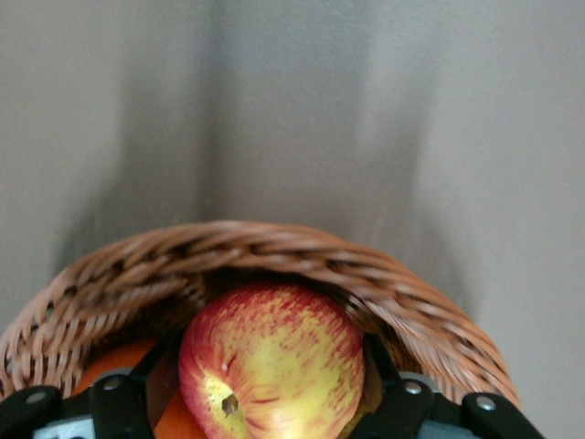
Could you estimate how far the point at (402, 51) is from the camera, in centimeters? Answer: Looks like 16.3 cm.
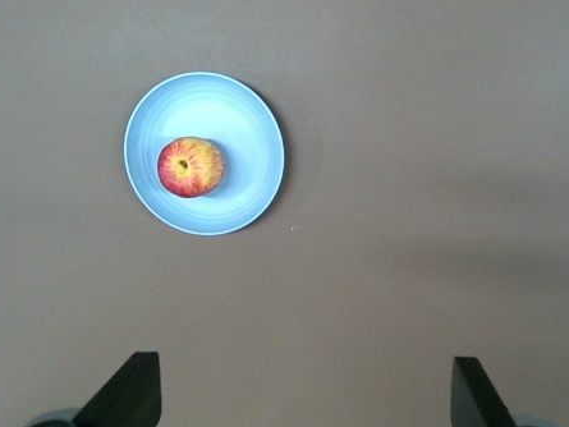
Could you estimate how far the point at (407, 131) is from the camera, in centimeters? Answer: Looks like 59.2 cm.
